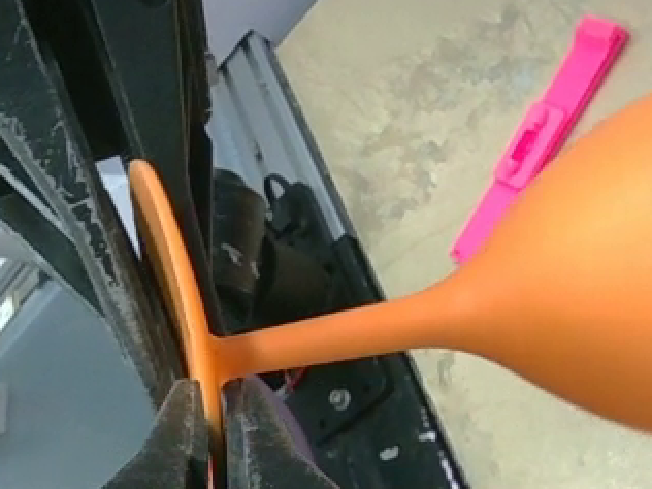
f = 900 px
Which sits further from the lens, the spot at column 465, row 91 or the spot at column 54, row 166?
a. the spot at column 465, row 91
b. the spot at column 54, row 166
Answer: a
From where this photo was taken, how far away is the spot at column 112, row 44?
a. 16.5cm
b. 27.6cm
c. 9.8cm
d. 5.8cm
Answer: a
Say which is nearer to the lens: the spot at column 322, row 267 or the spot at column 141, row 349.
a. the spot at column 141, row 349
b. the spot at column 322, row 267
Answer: a
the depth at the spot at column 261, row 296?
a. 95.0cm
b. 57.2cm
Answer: b
